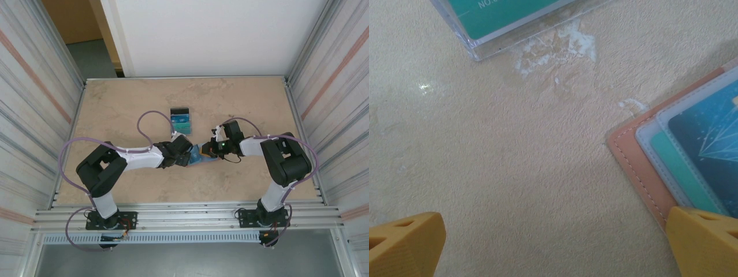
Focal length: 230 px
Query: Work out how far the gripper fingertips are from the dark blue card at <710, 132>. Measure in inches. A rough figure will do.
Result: 3
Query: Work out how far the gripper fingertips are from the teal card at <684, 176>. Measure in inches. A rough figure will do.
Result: 2
